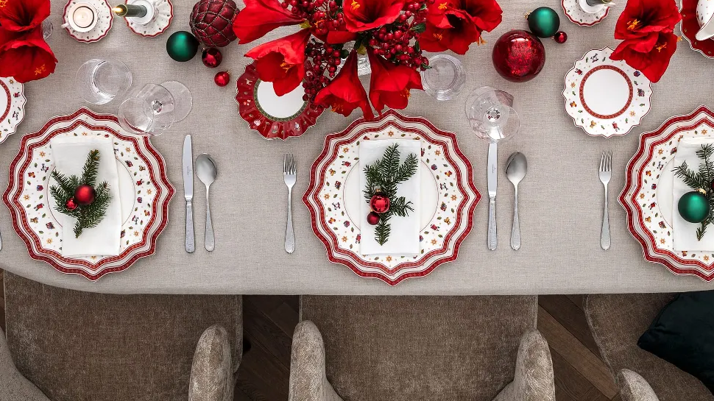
Not the length, the width: how wide is the knife at pixel (189, 190)?
Looks like 0.02 m.
In the real world, how wide is the red and white plate at pixel (430, 210)?
About 0.35 m, judging by the image.
Give me the range from the camera to the white napkin at pixel (107, 174).
Roughly 1.44 m from the viewpoint.
Check the length of the white napkin at pixel (107, 174).
0.24 m.
the white napkin at pixel (107, 174) how wide
Best guess: 0.13 m.
